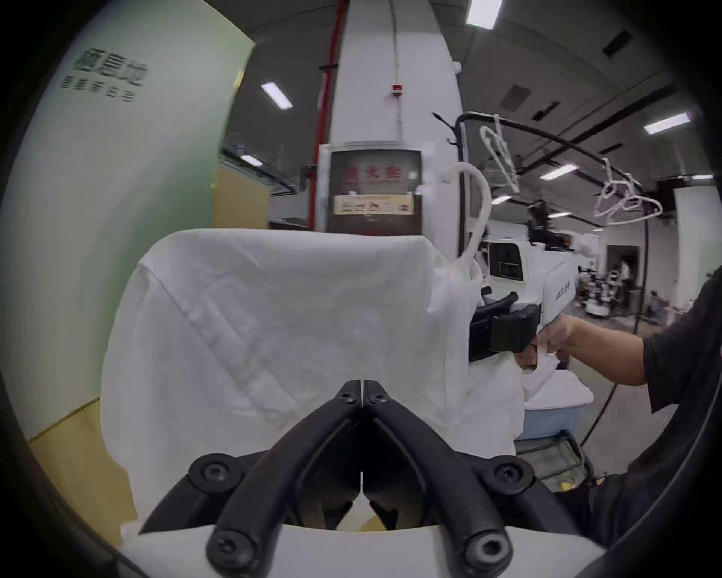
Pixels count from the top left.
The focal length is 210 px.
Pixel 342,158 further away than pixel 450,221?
No.
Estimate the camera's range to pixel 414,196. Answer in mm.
Approx. 1123 mm.
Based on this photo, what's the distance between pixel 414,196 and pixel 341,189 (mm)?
Approx. 426 mm.
